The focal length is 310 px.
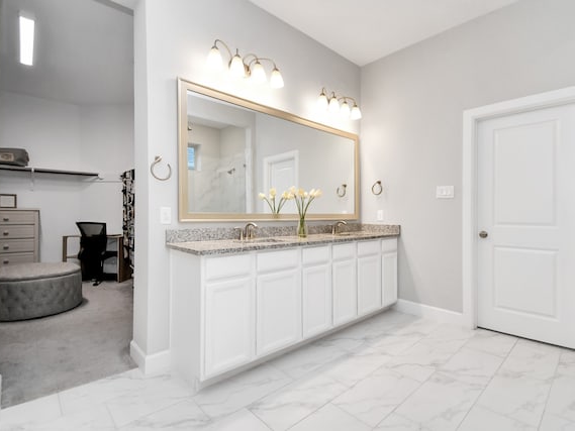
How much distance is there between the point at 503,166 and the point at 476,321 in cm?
147

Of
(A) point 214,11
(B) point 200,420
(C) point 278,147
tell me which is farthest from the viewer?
(C) point 278,147

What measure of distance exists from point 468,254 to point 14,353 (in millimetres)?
3819

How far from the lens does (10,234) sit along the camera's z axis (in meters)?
4.57

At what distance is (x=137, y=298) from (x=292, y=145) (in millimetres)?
1857

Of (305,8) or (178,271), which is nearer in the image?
(178,271)

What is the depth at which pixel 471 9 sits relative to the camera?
8.82 feet

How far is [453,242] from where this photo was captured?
296 centimetres

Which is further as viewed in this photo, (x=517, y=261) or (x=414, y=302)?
(x=414, y=302)

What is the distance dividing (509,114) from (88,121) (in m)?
6.08

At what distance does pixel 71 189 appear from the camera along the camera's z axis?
211 inches

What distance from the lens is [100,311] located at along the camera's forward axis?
137 inches

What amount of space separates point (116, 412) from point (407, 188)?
303 centimetres

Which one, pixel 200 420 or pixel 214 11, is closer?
pixel 200 420

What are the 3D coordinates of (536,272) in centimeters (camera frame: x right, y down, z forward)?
(211, 48, 256)

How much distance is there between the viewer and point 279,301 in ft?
7.27

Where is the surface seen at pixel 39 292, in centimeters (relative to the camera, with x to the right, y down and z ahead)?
(-251, 78, 327)

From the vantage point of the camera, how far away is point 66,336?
9.11ft

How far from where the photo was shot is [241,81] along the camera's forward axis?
2.60 m

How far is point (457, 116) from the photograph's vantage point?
2924 millimetres

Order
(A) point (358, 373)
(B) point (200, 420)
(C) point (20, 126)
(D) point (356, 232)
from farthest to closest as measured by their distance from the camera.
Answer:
(C) point (20, 126)
(D) point (356, 232)
(A) point (358, 373)
(B) point (200, 420)

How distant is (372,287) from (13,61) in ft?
16.4

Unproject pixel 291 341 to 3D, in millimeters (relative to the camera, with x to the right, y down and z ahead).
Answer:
(33, 925, 2286)
